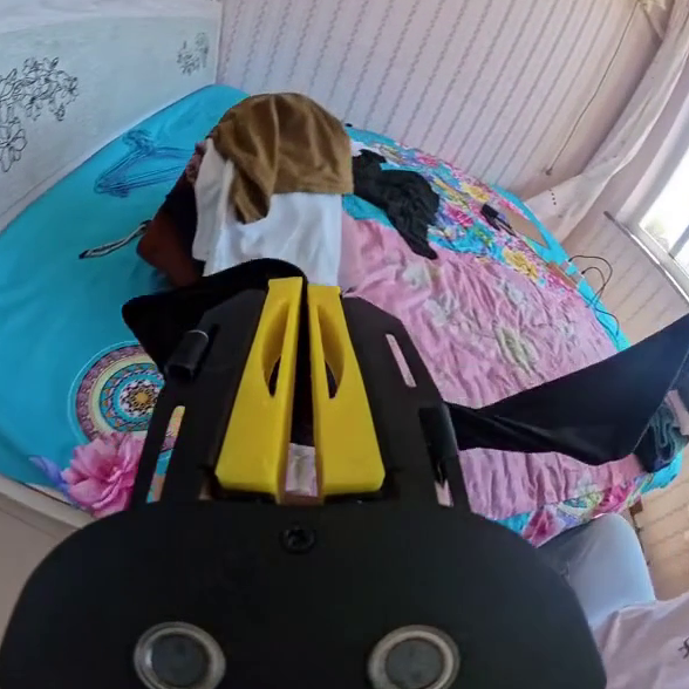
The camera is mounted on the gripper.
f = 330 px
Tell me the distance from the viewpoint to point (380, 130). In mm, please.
The depth is 2012 millimeters.
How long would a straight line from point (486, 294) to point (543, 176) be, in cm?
201.3 centimeters or so.
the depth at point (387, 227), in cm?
I'd estimate 116.8 centimeters.
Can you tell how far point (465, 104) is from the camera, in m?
Maybe 1.834 meters.
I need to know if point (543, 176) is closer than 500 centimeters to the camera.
Yes.
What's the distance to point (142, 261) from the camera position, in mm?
It's about 667 millimeters away.
